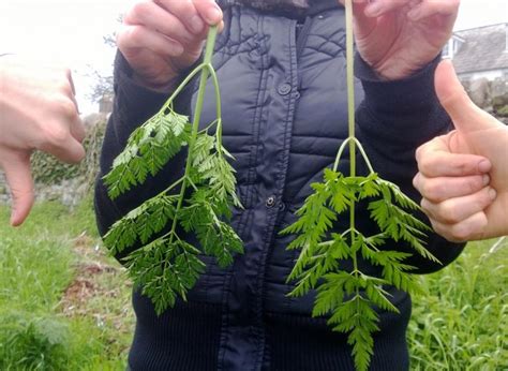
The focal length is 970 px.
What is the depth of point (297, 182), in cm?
126.2
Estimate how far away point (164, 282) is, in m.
0.930
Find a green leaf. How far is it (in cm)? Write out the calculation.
Location: (147, 151)
Edge pixels: (108, 190), (184, 116)
Size in the image = sqrt((184 - 108)**2 + (190 - 116)**2) = 106 px
Real size ~ 9.9 cm
Depth = focal length * real size / size in the image = 970 * 9.9 / 106 = 90.6 cm
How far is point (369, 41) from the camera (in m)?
1.037
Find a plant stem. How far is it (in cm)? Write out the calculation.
Location: (195, 120)
Edge pixels: (169, 242), (214, 26)
Size in the image = sqrt((214 - 169)**2 + (242 - 26)**2) = 221 px
Real size ~ 20.5 cm
Depth = focal length * real size / size in the image = 970 * 20.5 / 221 = 90.0 cm
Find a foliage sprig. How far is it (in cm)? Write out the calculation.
Location: (179, 198)
Edge pixels: (160, 312), (213, 27)
Size in the image = sqrt((213 - 160)**2 + (312 - 27)**2) = 290 px
Real size ~ 27.3 cm
Depth = focal length * real size / size in the image = 970 * 27.3 / 290 = 91.3 cm
